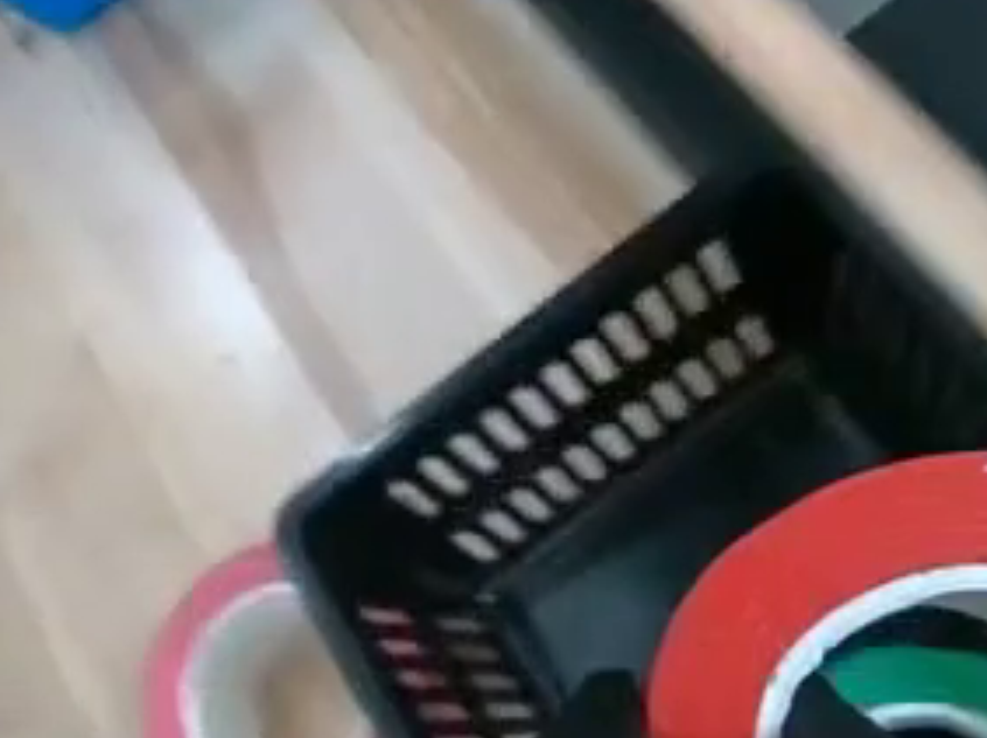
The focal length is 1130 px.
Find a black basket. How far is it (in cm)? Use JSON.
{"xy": [743, 365], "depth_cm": 22.6}
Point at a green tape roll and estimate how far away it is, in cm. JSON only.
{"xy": [960, 694], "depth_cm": 10.9}
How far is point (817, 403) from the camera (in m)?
0.230
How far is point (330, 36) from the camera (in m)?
0.300
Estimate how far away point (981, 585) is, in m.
0.103
